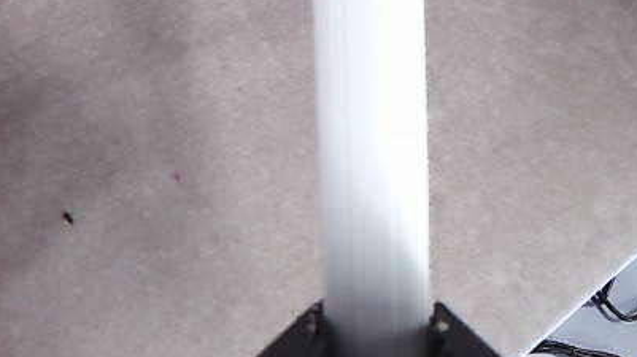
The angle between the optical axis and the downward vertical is 22°.
